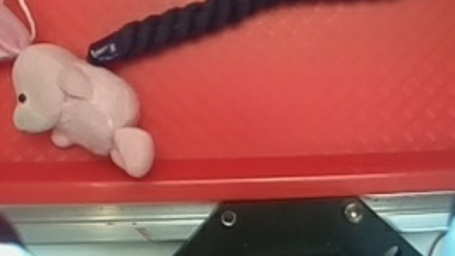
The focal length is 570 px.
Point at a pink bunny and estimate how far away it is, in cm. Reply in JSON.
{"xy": [71, 98], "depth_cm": 27.7}
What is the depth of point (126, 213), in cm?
29.0
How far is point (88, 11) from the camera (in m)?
0.295
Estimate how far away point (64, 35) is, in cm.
29.4
